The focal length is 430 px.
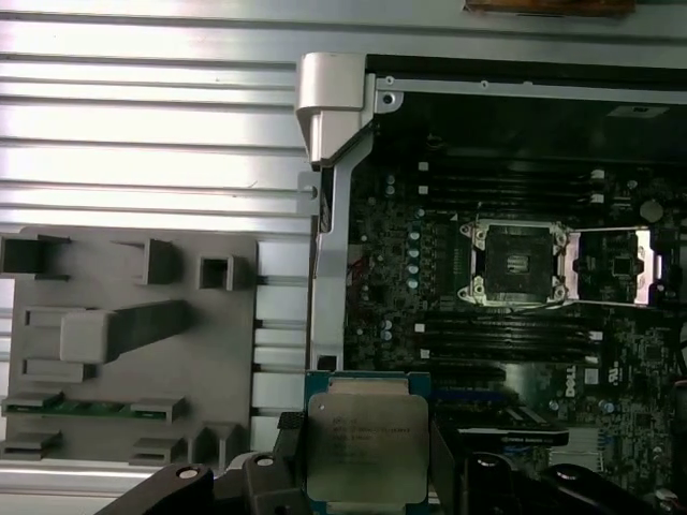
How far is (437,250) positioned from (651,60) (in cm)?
27.9

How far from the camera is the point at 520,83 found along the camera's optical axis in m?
0.222

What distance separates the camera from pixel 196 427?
1.241ft

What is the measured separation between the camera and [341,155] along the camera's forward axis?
9.21 inches

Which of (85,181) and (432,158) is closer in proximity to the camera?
(432,158)

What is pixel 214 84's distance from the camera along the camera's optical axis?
1.296 ft

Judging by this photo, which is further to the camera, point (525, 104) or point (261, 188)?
point (261, 188)

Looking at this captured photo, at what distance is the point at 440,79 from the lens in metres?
0.222

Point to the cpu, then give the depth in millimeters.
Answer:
(367,446), 149 millimeters

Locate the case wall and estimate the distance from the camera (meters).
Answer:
(327, 216), 0.236 meters

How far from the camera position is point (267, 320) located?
15.29 inches

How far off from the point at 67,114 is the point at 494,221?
15.89 inches

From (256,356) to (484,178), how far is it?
0.257 meters

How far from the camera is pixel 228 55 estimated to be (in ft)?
1.298

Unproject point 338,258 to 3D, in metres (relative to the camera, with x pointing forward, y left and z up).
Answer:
(0.228, 0.001, 0.002)

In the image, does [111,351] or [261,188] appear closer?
[111,351]

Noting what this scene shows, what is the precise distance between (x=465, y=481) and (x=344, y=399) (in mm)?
54

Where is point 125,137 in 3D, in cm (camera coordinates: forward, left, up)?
(39.4, 20.2, 11.6)

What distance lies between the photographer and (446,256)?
0.365 meters
